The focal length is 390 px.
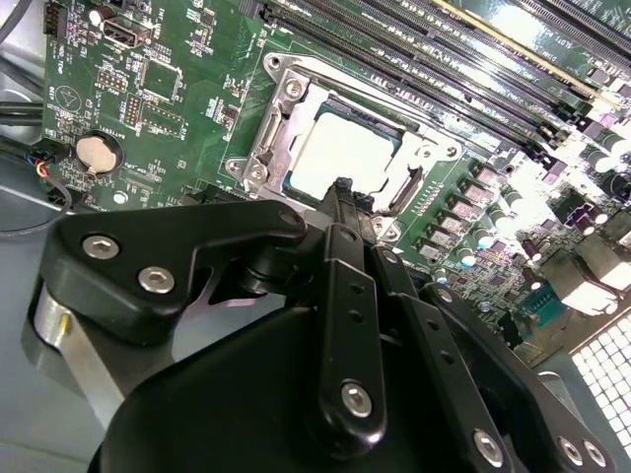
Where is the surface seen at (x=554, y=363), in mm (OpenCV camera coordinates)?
(140, 75, 225)

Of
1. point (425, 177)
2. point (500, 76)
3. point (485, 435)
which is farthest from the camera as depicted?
point (425, 177)

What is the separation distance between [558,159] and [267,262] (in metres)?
0.14

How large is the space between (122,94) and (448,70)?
0.15 metres

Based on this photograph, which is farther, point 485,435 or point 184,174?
point 184,174

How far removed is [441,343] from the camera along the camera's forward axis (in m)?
0.09

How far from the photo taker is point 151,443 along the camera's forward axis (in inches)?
1.98

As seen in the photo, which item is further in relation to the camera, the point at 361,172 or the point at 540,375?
the point at 540,375

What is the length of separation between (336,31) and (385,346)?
0.13m

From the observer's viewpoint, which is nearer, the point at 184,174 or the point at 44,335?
the point at 44,335

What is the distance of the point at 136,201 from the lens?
21.9 cm

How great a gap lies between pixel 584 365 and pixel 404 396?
0.618 feet

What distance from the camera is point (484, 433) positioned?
0.217ft

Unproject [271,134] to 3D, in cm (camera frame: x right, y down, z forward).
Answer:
(-2.0, -4.7, 18.5)

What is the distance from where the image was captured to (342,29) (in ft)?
0.53

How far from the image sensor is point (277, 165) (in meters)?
0.19

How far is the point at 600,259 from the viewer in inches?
7.94

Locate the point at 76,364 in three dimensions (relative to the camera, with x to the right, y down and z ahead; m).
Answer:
(-0.043, 0.024, 0.070)

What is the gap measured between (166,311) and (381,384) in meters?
0.04

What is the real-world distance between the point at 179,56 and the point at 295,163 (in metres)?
0.07

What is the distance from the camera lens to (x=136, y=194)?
216 mm

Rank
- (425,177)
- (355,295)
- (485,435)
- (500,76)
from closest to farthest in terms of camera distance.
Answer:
1. (485,435)
2. (355,295)
3. (500,76)
4. (425,177)

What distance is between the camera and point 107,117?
19.2cm
